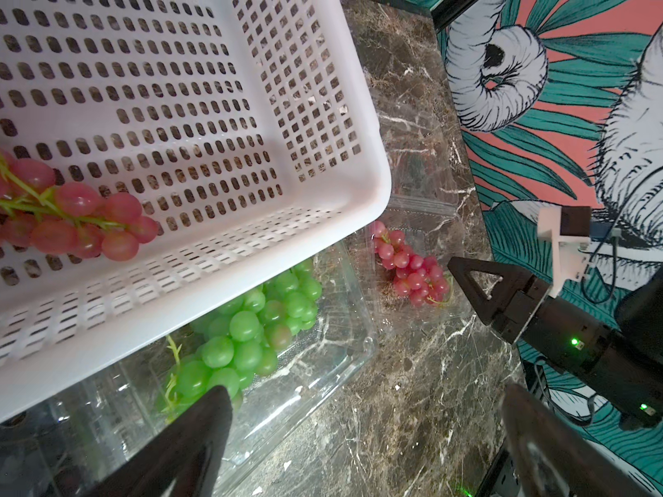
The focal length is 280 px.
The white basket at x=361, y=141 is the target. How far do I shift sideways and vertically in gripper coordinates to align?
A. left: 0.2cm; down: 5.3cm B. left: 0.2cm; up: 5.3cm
B
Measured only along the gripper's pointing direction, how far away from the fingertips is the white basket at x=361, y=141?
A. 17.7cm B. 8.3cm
A
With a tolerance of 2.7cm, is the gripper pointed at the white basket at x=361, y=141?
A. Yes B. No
B
